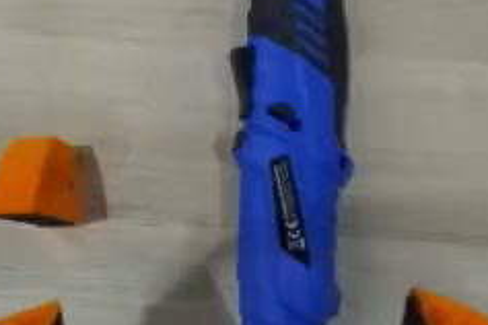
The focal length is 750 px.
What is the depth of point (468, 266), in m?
0.381
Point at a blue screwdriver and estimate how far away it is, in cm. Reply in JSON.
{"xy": [287, 145], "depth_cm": 34.2}
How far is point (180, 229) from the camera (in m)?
0.386
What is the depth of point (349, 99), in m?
0.382
